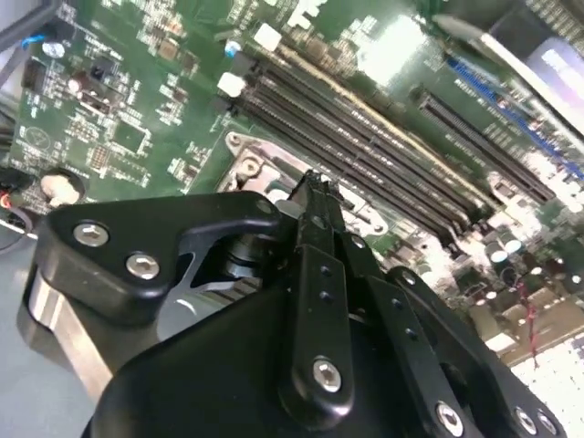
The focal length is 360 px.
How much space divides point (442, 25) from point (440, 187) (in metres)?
0.086

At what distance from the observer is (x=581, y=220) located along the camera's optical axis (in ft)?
0.650

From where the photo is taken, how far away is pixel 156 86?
0.165 meters

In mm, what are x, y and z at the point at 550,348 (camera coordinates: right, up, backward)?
(151, -76, -207)

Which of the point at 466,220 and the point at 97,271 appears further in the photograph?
the point at 466,220

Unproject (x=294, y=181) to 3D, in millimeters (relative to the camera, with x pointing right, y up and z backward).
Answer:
(2, 19, -188)

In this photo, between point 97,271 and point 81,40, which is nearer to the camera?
point 97,271

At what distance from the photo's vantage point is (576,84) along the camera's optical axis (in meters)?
0.092

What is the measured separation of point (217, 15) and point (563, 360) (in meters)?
0.250

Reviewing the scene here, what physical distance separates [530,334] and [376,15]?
20.3 cm

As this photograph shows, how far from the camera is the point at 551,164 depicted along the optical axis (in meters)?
0.179

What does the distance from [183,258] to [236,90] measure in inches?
3.33

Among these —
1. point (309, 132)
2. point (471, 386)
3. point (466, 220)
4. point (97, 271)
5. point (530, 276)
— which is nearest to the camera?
point (97, 271)

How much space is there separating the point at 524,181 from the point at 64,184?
0.775 feet

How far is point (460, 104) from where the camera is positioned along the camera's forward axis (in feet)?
0.537

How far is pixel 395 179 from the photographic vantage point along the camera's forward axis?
0.186 metres

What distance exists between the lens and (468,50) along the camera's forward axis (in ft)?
0.375

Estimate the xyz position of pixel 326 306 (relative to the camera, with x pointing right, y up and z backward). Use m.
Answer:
(0.008, -0.020, -0.080)

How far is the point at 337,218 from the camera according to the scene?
0.444ft

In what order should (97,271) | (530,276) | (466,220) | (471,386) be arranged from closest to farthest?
1. (97,271)
2. (471,386)
3. (466,220)
4. (530,276)

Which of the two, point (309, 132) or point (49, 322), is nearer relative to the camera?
point (49, 322)

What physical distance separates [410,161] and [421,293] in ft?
0.289

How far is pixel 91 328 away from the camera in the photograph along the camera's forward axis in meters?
0.065
